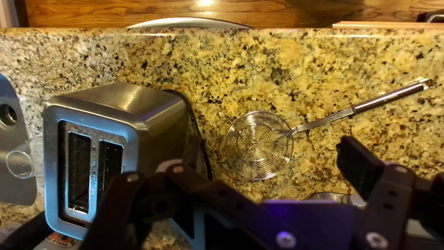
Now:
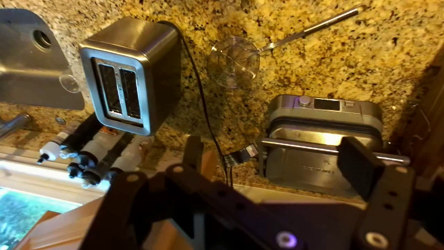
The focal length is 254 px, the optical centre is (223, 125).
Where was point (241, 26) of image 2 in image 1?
[270, 101]
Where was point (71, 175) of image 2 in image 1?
out of view
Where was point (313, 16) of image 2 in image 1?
[362, 91]
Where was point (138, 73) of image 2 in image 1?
[128, 148]
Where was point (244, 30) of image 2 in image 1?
[273, 105]
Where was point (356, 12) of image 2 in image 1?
[421, 88]
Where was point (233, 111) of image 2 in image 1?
hidden
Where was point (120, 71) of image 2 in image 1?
[101, 144]
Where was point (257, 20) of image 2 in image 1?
[291, 93]
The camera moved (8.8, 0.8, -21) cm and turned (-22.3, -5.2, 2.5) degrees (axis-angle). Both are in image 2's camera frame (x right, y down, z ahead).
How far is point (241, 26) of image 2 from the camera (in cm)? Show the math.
In image 1: (270, 101)
Lens distortion: small
Without the rotation = (270, 101) rotated by (22.3, 5.2, -2.5) degrees = (299, -13)
Shift in x = 299 − 241 = 58 px
Pixels from centre = 299 − 223 = 76 px
Depth = (focal length × move right − pixels from centre × move ahead) ÷ shift = (254 × 8.8 − 76 × (-21)) ÷ 58 = (2235.2 − (-1596)) ÷ 58 = 3831.2 ÷ 58 = 66.1 cm
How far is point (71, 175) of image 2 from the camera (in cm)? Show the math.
In image 1: out of view, so can't triangulate
Depth ≈ 90.7 cm
